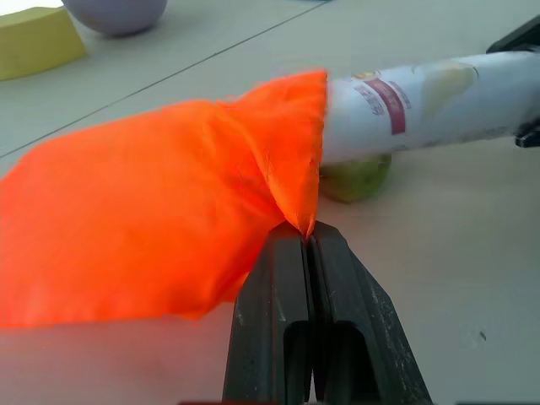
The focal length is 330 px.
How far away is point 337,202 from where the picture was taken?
0.188 metres

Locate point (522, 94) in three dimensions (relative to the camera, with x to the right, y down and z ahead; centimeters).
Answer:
(10.9, -4.8, 14.3)

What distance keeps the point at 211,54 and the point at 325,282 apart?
0.361 m

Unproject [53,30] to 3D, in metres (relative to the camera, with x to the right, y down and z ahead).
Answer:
(-0.242, -0.194, 0.368)

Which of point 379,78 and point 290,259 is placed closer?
point 290,259

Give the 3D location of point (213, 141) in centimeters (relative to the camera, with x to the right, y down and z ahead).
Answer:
(-2.2, -2.4, 12.7)

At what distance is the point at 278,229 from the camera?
0.286ft

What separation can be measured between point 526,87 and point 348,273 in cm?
13.5

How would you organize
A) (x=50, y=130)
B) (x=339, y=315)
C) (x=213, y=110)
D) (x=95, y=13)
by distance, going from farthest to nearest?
(x=95, y=13), (x=50, y=130), (x=213, y=110), (x=339, y=315)

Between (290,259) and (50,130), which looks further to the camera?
(50,130)

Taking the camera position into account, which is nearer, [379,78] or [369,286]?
[369,286]

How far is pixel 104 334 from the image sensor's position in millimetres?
150

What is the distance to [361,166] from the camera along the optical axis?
0.589 feet

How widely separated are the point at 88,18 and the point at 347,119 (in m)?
0.425

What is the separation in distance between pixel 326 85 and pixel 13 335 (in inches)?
7.16

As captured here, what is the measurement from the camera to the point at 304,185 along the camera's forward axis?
0.317 ft

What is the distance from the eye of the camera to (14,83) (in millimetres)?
371

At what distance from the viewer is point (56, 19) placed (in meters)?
0.366

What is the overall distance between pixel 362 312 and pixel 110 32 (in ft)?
1.612

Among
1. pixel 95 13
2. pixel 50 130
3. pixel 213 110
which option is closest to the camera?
pixel 213 110

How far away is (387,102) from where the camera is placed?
137mm

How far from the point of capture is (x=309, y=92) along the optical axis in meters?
0.130
